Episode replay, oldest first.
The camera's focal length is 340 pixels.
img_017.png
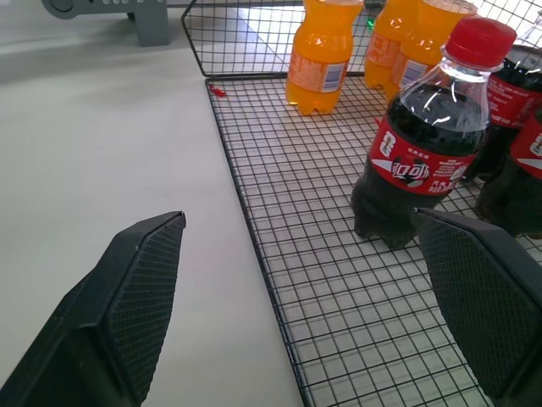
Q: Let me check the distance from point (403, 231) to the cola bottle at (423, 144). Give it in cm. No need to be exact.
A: Around 8 cm
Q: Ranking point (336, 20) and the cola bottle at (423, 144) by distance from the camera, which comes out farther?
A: Point (336, 20)
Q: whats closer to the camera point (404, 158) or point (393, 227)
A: Point (404, 158)
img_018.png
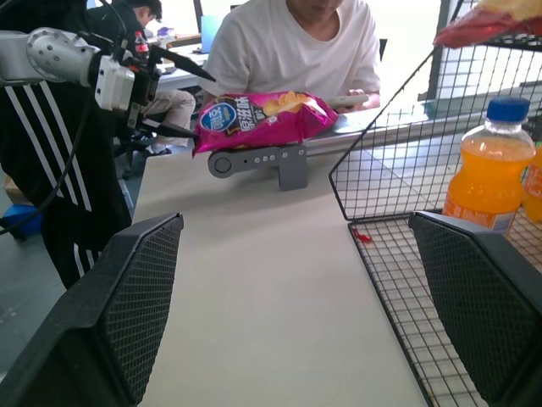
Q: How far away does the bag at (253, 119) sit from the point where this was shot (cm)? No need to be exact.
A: Around 46 cm
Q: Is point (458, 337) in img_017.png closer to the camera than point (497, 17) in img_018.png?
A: Yes
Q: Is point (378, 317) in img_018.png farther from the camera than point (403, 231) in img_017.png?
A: Yes
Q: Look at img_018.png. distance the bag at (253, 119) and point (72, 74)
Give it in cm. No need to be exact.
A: Around 22 cm
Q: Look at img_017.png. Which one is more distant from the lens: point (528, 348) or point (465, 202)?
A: Point (465, 202)
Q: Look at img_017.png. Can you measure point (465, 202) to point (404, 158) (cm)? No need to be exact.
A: Around 14 cm
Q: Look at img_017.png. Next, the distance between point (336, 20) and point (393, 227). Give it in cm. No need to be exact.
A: Around 19 cm
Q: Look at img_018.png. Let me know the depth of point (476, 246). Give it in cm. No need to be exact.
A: Around 7 cm
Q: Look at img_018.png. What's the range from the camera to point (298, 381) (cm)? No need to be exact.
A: Around 24 cm
